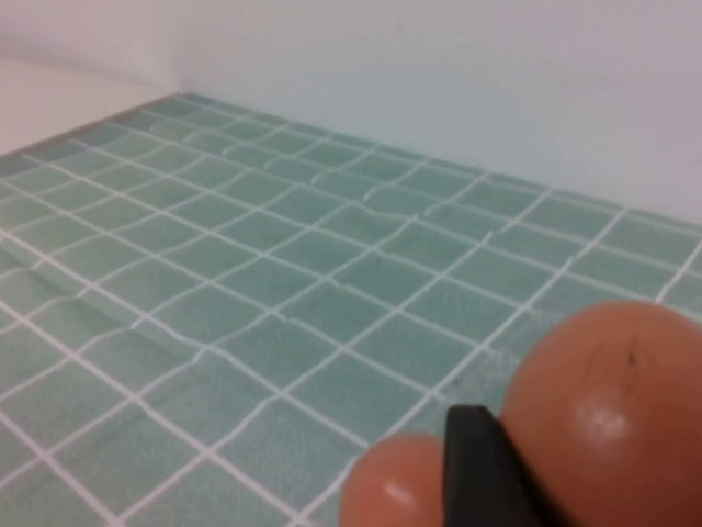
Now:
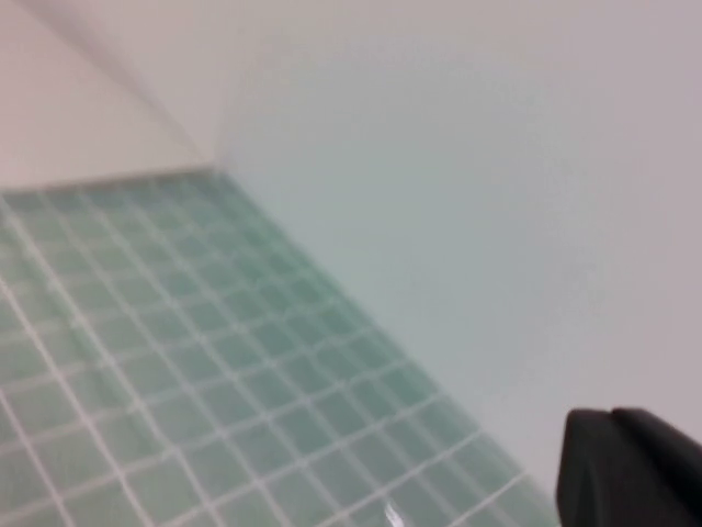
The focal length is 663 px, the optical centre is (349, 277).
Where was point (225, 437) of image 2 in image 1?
[278, 313]
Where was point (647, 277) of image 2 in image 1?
out of view
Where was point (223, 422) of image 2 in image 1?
[268, 300]
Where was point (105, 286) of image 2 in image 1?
[73, 221]
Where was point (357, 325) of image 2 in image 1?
[408, 162]
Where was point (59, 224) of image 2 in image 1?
[5, 187]
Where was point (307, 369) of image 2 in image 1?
[362, 218]
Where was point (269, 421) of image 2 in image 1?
[332, 281]
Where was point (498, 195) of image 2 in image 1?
out of view
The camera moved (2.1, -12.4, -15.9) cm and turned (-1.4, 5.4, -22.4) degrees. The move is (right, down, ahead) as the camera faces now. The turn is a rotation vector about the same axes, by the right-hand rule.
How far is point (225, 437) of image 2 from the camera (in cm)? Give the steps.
Match in image 1: (278, 313)
Lens distortion: small
Corrected for the turn = (278, 313) rotated by (1.4, -5.4, 22.4) degrees = (210, 255)
Parallax in y = 255 - 437 = -182 px
Pixels from centre = 255 - 277 = -22 px
Depth = (focal length · move down - pixels from centre · move ahead) / parallax = (663 · (-12.4) - (-22) · (-15.9)) / (-182) = (-8221.2 - 349.8) / (-182) = -8571 / (-182) = 47.1 cm
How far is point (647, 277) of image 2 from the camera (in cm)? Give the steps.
Match in image 1: out of view, so can't triangulate
Depth ≈ 43.7 cm
